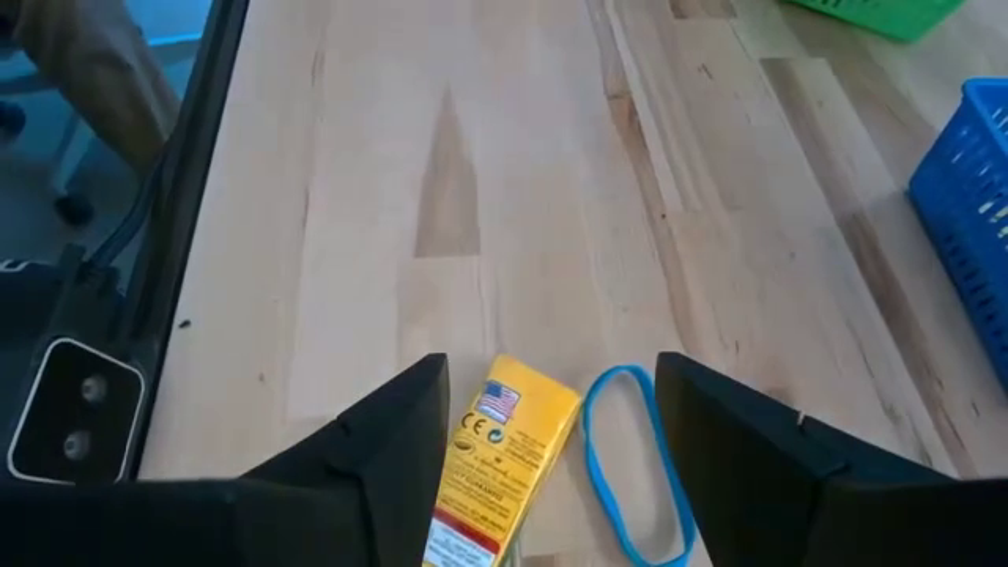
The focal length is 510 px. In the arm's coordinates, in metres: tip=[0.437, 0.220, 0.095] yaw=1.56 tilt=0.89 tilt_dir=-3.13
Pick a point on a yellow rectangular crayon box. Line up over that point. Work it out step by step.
Yellow rectangular crayon box: at (512, 432)
Spot straight below the gripper: (549, 456)
Error right in the image ~ -0.013 m
Error up in the image ~ 0.008 m
Image right, in the arm's axes = (cos(yaw), sin(yaw)) = (cos(1.56), sin(1.56)) = (0.011, 1.000)
Image up, in the arm's axes = (-sin(yaw), cos(yaw)) = (-1.000, 0.011)
Move = error right * image right + error up * image up = -0.013 * (0.011, 1.000) + 0.008 * (-1.000, 0.011) = (-0.008, -0.013) m
New position = tip + move = (0.437, 0.220) + (-0.008, -0.013) = (0.429, 0.207) m
Length of the move = sqrt((-0.008)**2 + (-0.013)**2) = 0.015 m
Lined up already (within 0.02 m)? 0.015 < 0.02, so yes
